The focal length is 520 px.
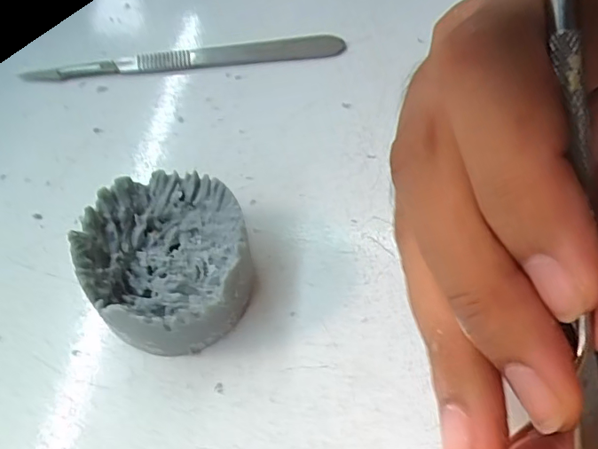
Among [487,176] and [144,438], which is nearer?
[487,176]

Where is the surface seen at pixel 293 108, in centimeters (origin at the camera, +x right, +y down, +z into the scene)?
(-0.2, -4.8, 21.7)

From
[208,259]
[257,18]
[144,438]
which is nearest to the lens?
[144,438]

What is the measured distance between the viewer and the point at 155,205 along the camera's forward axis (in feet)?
0.553

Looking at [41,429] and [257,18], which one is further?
[257,18]

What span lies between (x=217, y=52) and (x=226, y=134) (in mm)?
47

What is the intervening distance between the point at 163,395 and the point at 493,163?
119 mm

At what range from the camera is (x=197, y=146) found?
208 millimetres

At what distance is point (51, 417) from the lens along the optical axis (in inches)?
5.91

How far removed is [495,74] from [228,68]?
170 mm

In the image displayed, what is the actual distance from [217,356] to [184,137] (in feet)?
0.304

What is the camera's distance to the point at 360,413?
0.152m

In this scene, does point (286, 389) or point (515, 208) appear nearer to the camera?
point (515, 208)

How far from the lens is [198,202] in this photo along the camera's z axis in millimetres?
168

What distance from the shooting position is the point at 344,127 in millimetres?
214

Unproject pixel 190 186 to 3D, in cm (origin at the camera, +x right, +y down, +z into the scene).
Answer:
(-3.5, -1.2, 16.7)

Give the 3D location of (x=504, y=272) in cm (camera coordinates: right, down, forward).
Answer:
(3.3, 0.8, 8.3)

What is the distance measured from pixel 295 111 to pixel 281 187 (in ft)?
0.129

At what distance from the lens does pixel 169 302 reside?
161 mm

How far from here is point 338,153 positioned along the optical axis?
0.206 meters

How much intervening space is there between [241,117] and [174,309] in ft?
0.289

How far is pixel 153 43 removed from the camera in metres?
0.635

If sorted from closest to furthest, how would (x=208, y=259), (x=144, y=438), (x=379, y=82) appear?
1. (x=144, y=438)
2. (x=208, y=259)
3. (x=379, y=82)
